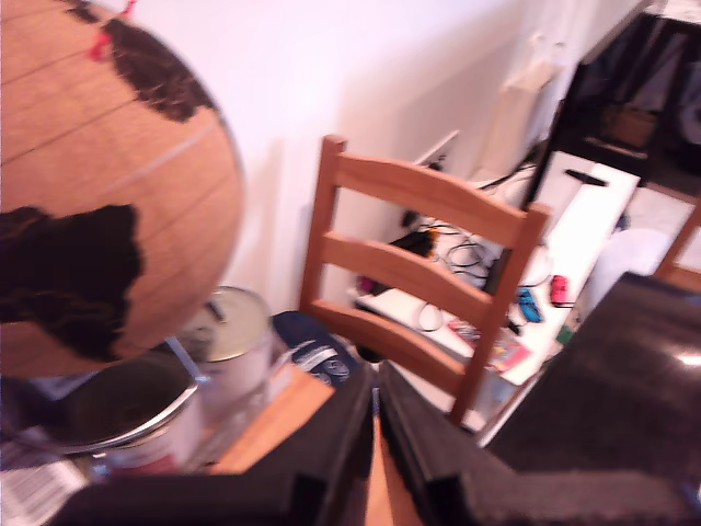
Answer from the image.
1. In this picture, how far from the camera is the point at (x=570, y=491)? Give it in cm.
Roughly 5.4cm.
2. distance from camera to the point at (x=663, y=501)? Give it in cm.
5.2cm from the camera.
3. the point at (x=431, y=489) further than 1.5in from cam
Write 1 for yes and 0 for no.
1
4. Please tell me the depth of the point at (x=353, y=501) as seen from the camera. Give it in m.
0.095m from the camera.
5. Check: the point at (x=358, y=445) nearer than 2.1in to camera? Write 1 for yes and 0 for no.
0
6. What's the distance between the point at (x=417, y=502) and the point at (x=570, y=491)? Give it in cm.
I get 3.2cm.
